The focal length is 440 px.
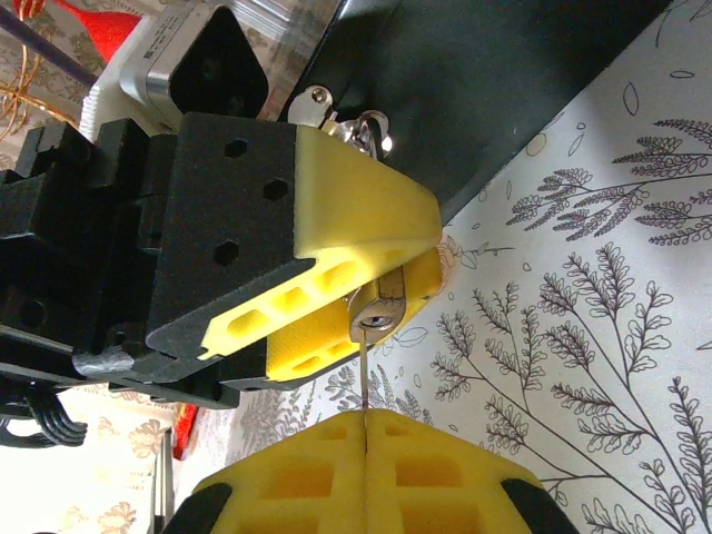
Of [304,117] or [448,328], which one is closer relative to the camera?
[304,117]

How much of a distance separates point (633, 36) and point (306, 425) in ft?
0.770

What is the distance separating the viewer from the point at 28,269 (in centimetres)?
9.4

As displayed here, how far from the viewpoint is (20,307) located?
89mm

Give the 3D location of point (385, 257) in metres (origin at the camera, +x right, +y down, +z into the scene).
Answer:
(0.006, -0.002, 0.100)

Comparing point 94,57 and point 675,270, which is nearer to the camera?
point 675,270

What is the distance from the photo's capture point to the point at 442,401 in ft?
0.524

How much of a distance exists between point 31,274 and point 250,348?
0.202ft

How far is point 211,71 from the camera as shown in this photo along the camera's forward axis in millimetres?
148

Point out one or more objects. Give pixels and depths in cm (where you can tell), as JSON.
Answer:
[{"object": "padlock", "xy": [378, 316], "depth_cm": 11.4}, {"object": "key", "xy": [363, 373]}]

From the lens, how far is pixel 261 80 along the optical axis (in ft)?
0.568

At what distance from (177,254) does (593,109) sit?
13.5cm

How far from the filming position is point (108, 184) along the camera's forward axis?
107 mm

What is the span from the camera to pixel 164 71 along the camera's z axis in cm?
13.3

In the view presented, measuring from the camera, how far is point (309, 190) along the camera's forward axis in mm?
93

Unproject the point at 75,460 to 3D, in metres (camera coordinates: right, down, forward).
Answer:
(-0.451, 0.307, 0.681)

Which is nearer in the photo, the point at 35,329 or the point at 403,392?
the point at 35,329

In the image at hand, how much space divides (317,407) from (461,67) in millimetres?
191
